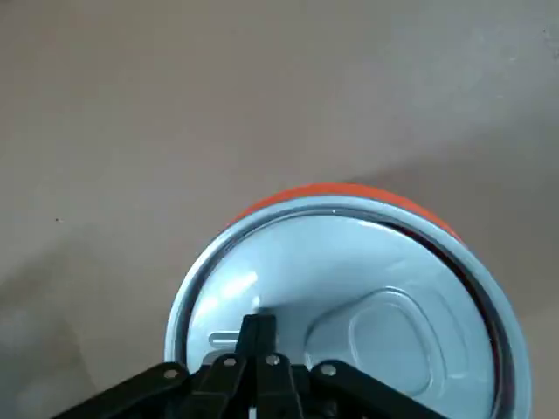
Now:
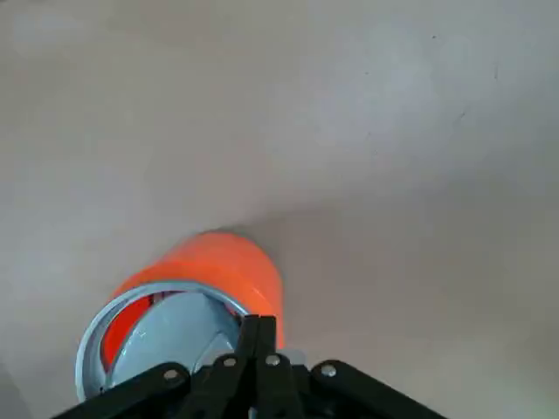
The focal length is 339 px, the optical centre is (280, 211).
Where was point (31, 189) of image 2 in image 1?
[105, 160]
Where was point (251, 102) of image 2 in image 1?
[363, 15]
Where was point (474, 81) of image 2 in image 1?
out of view
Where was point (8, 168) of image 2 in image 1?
[81, 139]
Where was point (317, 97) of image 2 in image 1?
out of view
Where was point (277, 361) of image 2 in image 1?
on the gripper
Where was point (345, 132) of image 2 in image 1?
[502, 33]
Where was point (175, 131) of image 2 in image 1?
[267, 67]
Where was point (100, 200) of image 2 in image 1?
[181, 164]
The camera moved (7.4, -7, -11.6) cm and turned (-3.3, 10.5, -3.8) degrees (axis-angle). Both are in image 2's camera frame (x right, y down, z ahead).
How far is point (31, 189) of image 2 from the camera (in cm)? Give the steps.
Match in image 1: (105, 160)
Lens distortion: small
With the camera's turn undone = (105, 160) rotated by (3.3, -10.5, 3.8) degrees = (19, 117)
Parallax in y = 117 - 189 = -72 px
Pixels from centre = 117 - 211 = -94 px
Depth = (focal length * move down - pixels from centre * move ahead) / parallax = (339 * (-7) - (-94) * (-11.6)) / (-72) = (-2373 - 1090.4) / (-72) = -3463.4 / (-72) = 48.1 cm
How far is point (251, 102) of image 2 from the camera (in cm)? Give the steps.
Match in image 1: (363, 15)
Lens distortion: small
With the camera's turn undone = (363, 15) rotated by (3.3, -10.5, 3.8) degrees = (314, -1)
Parallax in y = -1 - 102 = -103 px
Pixels from centre = -1 - 211 = -212 px
Depth = (focal length * move down - pixels from centre * move ahead) / parallax = (339 * (-7) - (-212) * (-11.6)) / (-103) = (-2373 - 2459.2) / (-103) = -4832.2 / (-103) = 46.9 cm
